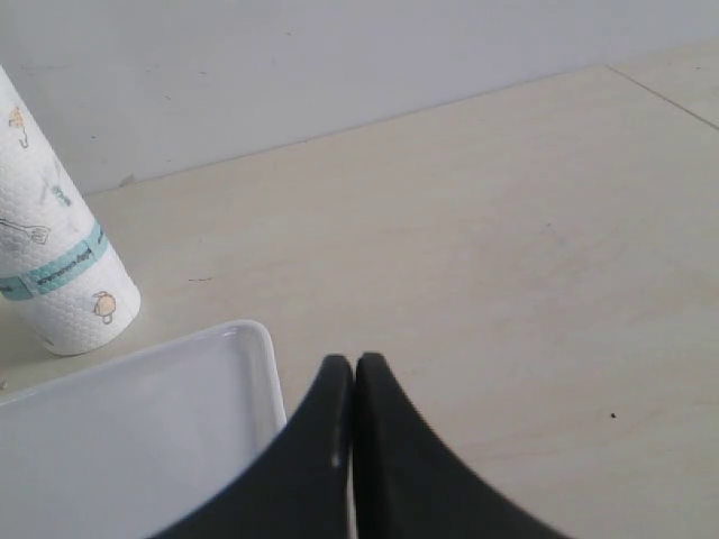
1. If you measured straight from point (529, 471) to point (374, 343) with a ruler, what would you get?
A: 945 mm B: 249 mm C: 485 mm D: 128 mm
D
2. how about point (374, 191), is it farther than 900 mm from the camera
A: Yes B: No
B
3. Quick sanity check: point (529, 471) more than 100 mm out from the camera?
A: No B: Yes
B
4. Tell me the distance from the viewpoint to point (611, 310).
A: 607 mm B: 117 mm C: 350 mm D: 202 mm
C
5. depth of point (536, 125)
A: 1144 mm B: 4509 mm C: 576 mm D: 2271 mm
C
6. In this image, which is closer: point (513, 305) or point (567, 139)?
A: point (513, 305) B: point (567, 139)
A
